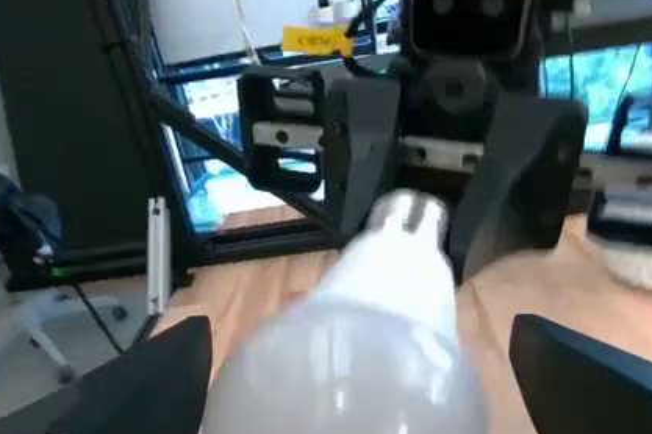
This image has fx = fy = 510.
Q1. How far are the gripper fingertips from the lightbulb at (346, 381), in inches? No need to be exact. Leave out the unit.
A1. 1

